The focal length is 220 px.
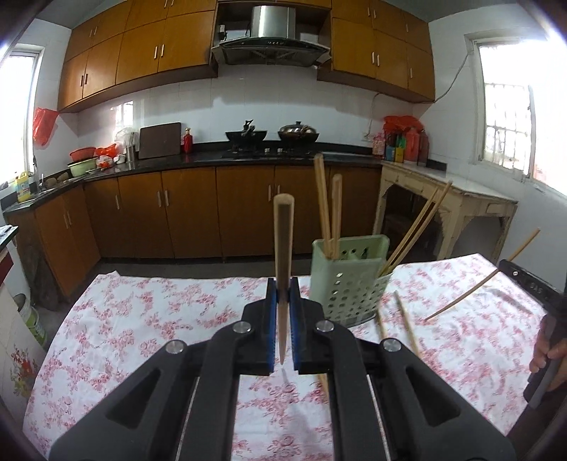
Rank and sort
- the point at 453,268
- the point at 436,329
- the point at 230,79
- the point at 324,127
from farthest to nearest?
1. the point at 324,127
2. the point at 230,79
3. the point at 453,268
4. the point at 436,329

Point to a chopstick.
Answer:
(284,241)

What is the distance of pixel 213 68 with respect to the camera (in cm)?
127.6

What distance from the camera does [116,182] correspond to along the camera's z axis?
1.189m

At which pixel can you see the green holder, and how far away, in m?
(349,280), 0.290 m

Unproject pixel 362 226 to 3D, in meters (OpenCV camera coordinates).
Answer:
(0.634, -0.036, 1.654)

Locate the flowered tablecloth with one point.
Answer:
(142, 319)

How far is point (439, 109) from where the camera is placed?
1427 mm

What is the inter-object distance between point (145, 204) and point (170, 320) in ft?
4.227

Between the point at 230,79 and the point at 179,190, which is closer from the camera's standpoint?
the point at 179,190

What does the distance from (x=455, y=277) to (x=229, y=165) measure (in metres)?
1.301

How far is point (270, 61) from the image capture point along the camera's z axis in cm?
142.6

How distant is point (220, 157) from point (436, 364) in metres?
1.493

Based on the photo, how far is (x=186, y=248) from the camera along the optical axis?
150.6cm

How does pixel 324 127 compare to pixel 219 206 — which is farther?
pixel 324 127

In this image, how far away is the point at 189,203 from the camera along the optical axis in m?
1.362

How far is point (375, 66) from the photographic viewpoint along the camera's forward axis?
128.0 centimetres

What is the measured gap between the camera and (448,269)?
0.497 meters

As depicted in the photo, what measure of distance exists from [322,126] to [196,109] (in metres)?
1.141

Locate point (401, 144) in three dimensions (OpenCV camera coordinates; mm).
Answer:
(1140, -830, 1749)
